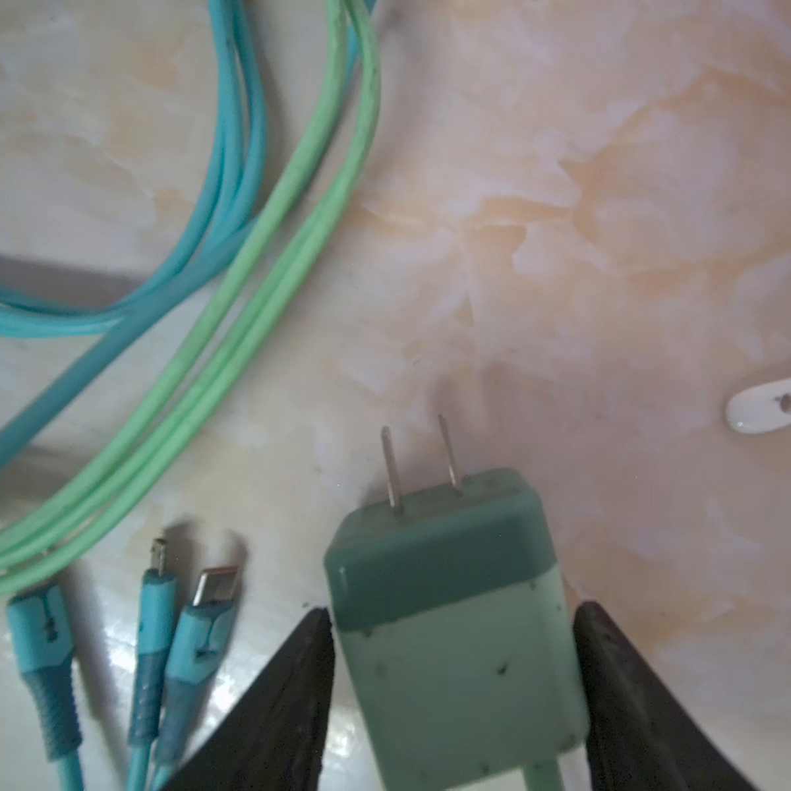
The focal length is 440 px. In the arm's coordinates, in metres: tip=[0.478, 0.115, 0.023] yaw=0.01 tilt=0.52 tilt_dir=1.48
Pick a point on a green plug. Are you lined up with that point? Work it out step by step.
Green plug: at (440, 561)
Spot straight below the gripper: (446, 628)
Offset right in the picture ~ -0.002 m
Offset up in the picture ~ 0.019 m
Picture right, in the arm's axes = (cos(yaw), sin(yaw)) = (cos(0.01), sin(0.01)) = (1.000, 0.010)
Picture up, in the arm's axes = (-sin(yaw), cos(yaw)) = (-0.010, 1.000)
Move = offset right * picture right + offset up * picture up = -0.002 * (1.000, 0.010) + 0.019 * (-0.010, 1.000) = (-0.002, 0.019) m
New position = tip + move = (0.478, 0.115) + (-0.002, 0.019) = (0.476, 0.134) m
Distance to move = sqrt((-0.002)**2 + 0.019**2) = 0.019 m
Lined up (within 0.02 m)? 0.019 < 0.02, so yes
